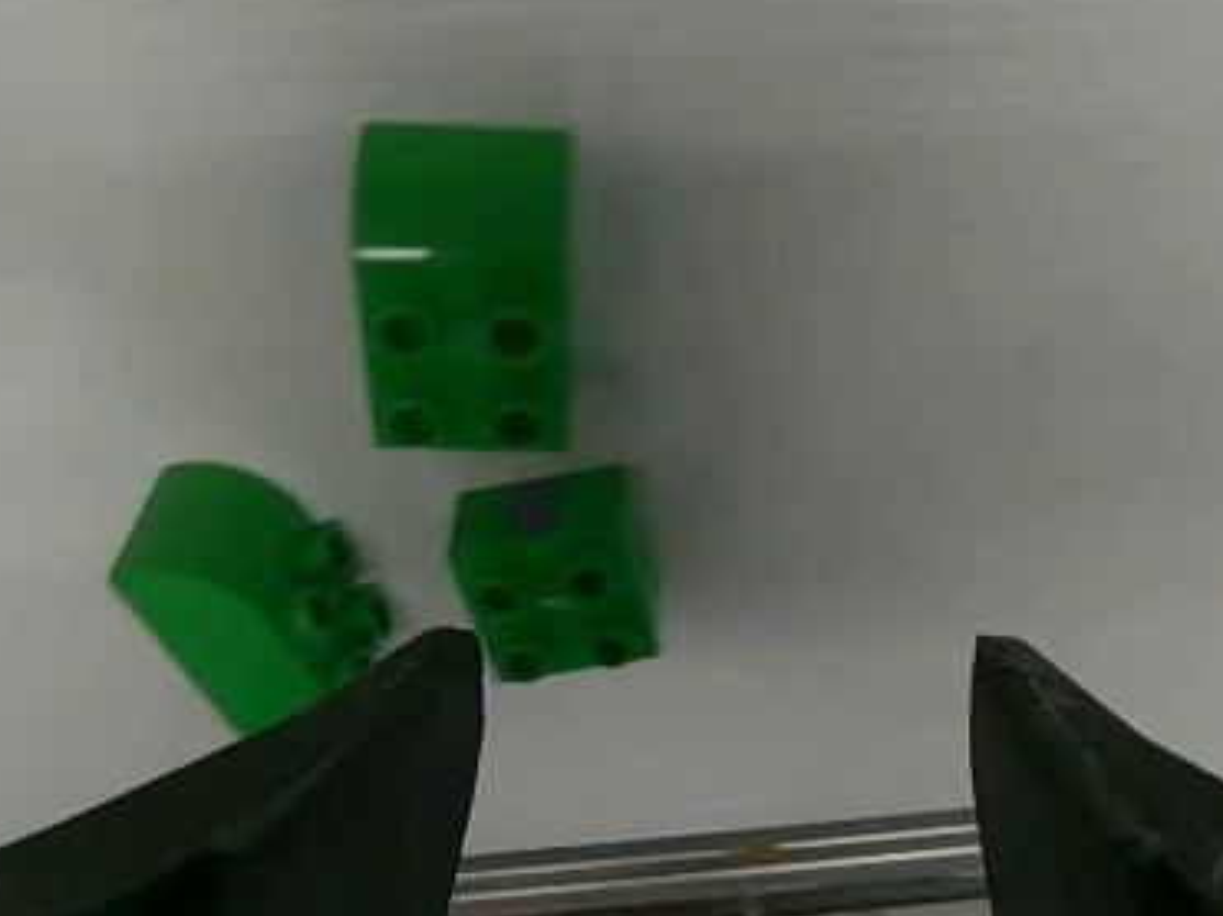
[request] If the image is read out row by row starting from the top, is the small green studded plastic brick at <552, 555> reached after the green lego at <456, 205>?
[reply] yes
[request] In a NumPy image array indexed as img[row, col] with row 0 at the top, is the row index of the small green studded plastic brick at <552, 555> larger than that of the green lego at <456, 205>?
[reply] yes
